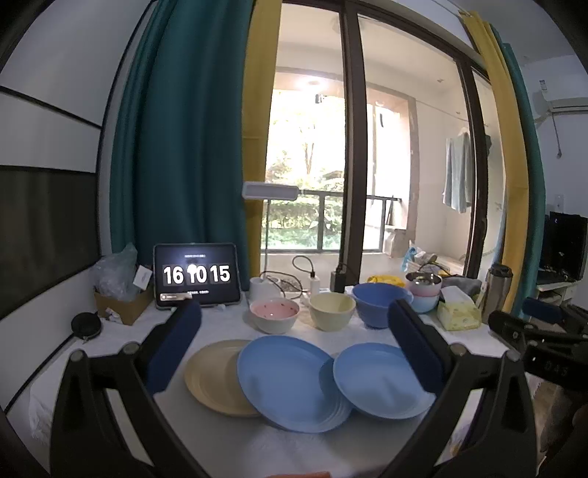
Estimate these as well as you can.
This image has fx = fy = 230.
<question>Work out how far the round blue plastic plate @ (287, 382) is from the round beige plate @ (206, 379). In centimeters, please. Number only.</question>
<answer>14.4</answer>
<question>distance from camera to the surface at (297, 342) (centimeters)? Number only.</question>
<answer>37.9</answer>
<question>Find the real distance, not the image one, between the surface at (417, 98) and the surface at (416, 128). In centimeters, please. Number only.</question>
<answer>41.4</answer>
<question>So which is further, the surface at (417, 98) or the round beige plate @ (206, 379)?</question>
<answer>surface at (417, 98)</answer>
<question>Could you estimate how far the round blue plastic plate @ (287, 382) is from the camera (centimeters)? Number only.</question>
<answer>29.6</answer>
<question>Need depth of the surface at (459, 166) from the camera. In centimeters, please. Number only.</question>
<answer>151.7</answer>
